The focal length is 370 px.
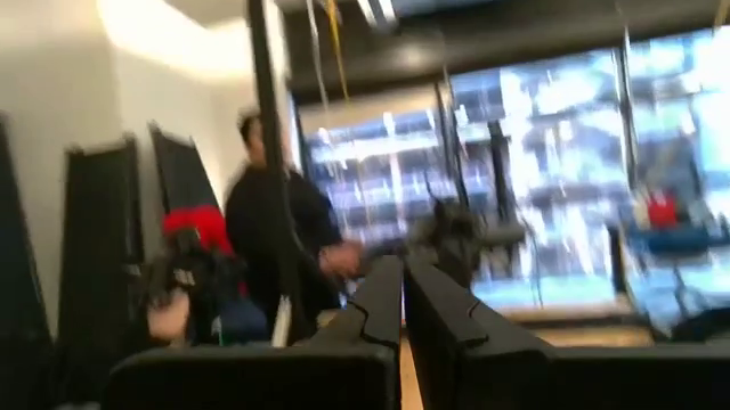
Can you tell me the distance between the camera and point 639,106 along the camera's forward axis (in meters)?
3.292

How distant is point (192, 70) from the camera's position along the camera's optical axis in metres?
3.166

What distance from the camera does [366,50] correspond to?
342.5cm

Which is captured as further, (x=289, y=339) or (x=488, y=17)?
(x=488, y=17)

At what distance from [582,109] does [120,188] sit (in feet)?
12.608

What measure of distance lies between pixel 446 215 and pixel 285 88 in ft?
10.532

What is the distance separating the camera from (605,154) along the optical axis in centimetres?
338.4

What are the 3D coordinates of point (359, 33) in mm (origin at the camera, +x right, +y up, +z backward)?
(-117, 1598, -3415)

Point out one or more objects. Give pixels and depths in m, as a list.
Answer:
- table (682, 240): 2.501 m

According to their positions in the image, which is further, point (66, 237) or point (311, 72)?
point (311, 72)

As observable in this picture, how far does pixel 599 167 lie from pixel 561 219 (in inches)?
22.89

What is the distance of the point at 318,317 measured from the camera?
0.972m

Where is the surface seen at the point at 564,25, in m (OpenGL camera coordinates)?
(1.697, 1.591, -3.227)

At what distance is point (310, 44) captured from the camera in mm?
3464

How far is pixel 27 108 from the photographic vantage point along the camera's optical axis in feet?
8.397

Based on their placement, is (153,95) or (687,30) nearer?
(153,95)

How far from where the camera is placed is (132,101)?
259.9 cm

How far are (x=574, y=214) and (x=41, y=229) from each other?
4322 millimetres
